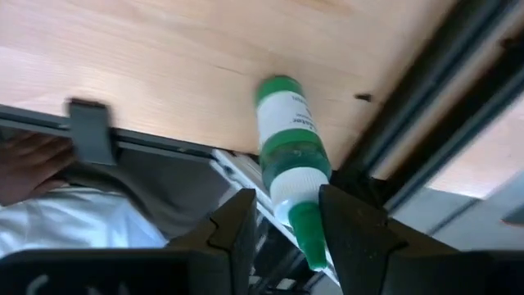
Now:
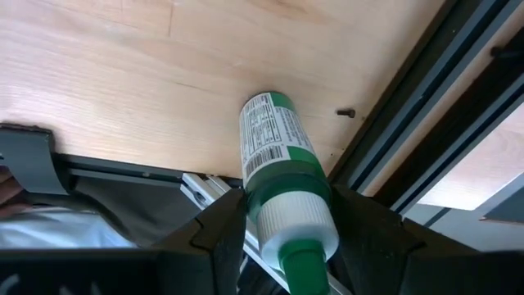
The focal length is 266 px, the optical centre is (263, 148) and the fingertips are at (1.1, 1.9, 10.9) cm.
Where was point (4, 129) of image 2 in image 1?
[73, 104]
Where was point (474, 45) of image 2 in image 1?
[481, 35]
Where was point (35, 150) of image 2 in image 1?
[94, 123]
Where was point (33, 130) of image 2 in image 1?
[95, 105]
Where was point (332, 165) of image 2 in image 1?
[349, 145]
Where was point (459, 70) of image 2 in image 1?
[468, 59]
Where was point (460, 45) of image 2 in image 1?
[470, 34]
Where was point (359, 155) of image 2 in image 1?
[374, 137]
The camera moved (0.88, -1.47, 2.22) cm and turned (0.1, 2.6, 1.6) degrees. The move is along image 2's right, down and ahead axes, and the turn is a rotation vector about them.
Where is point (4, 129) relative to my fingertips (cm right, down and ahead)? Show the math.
In image 1: (73, 104)
Lens distortion: small
With the camera's turn undone = (73, 104) rotated by (-0.1, -2.6, -1.6) degrees = (53, 109)
Disparity in x = 53 - 4 = 49 px
Pixels from centre = 53 - 263 = -210 px
Depth = (focal length * move right - pixels from centre * move ahead) / disparity = (266 * 0.88 - (-210) * 2.22) / 49 = (234.08 - (-466.2)) / 49 = 700.28 / 49 = 14.3 cm
Right of the camera ~ -14.1 cm
Down from the camera ~ -1.0 cm
Offset = (right, down, depth) - fingertips = (-14.1, -1.0, 14.3) - (1.1, 1.9, 10.9) = (-15.2, -2.9, 3.4) cm
If I closed now, would that point be between the fingertips? no
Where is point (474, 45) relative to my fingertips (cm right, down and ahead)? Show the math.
In image 1: (481, 35)
Lens distortion: small, but the parallax is too slight for a reliable depth
Depth ~ 12.8 cm
Right of the camera ~ 10.3 cm
Down from the camera ~ -5.0 cm
Offset = (right, down, depth) - fingertips = (10.3, -5.0, 12.8) - (1.1, 1.9, 10.9) = (9.2, -6.9, 1.9) cm
If I closed now, would that point be between the fingertips? no
